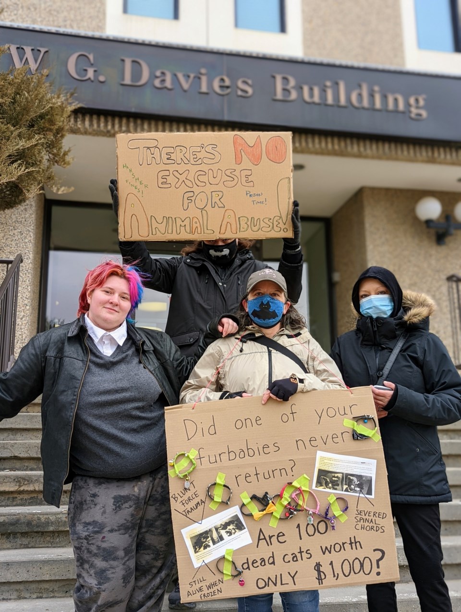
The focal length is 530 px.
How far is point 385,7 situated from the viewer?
22.1 ft

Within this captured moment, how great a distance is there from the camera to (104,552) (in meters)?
2.02

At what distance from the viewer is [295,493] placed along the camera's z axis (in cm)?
201

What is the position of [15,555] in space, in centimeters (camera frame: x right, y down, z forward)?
(-125, 146, 308)

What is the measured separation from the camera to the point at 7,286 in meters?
4.58

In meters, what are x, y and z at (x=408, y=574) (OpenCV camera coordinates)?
(1.08, 1.64, 3.22)

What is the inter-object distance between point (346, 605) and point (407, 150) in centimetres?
489

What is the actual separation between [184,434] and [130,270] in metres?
0.75

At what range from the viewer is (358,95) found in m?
5.89

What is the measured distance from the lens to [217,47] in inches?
229

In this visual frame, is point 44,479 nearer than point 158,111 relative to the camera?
Yes

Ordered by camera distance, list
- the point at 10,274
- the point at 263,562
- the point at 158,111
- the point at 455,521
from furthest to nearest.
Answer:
the point at 158,111, the point at 10,274, the point at 455,521, the point at 263,562

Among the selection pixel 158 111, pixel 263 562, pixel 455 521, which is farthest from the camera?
pixel 158 111

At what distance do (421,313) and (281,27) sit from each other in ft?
17.6

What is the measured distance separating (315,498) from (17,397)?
1.23 m

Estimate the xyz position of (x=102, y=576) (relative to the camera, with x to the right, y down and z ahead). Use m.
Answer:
(-0.49, 1.03, 2.01)

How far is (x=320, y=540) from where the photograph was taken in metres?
2.00

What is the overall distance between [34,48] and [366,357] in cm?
457

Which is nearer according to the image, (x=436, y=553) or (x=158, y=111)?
(x=436, y=553)

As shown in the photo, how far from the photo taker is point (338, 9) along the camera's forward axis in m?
6.63

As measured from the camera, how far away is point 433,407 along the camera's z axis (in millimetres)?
2279

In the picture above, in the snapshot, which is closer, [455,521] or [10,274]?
[455,521]

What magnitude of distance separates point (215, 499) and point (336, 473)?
1.56 ft
